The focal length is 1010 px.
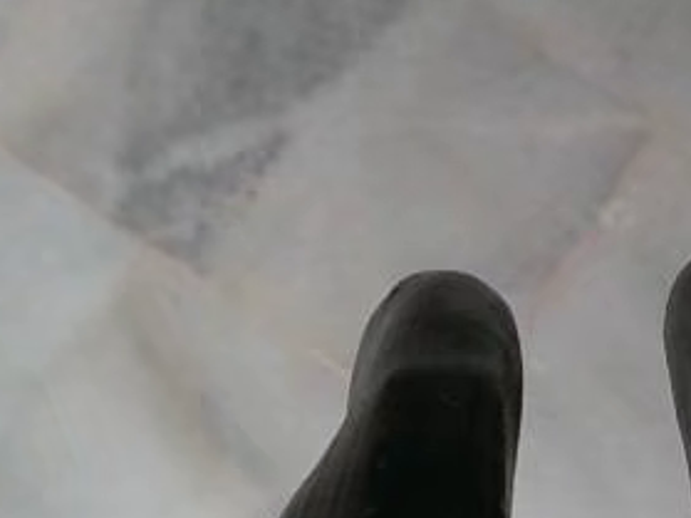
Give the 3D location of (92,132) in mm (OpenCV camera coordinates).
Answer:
(-169, -86, 735)

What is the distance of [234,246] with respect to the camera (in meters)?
0.707

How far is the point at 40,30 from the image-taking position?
0.742 meters

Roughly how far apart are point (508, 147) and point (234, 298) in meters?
0.216

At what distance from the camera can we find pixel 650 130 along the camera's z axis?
608 millimetres

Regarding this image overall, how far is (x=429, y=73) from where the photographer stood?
25.68 inches

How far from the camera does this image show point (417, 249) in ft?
2.176

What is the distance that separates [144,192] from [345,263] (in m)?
0.151

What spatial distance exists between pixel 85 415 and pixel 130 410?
0.035 metres

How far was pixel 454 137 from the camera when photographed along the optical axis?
0.650m

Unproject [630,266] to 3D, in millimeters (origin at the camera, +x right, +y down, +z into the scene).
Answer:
(181, 6, 617)

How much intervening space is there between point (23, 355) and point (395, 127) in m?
0.320

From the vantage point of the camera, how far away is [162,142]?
718 millimetres

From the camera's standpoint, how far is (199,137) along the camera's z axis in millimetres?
709

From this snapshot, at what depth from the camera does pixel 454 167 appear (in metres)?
0.651

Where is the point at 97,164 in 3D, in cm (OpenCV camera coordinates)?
(-16.6, -6.4, 73.6)
